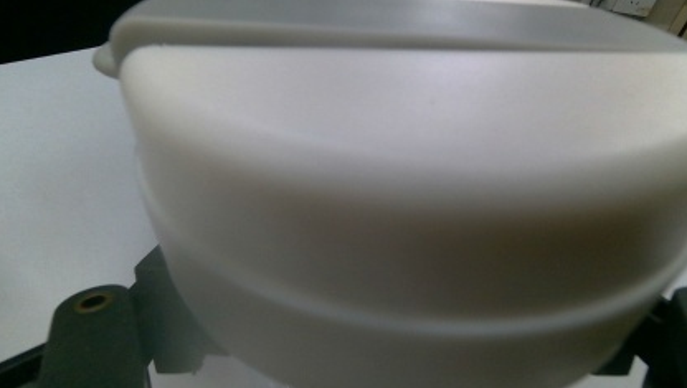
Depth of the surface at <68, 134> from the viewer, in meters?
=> I'd say 0.237 m.
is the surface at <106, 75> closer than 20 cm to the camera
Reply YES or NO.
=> NO.
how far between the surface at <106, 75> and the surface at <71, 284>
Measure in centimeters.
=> Around 24.2 cm.
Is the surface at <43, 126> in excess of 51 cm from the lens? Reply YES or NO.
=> NO.
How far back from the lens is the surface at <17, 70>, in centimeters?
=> Close to 31.5 cm.
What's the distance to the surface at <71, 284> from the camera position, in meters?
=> 0.148 m or so.
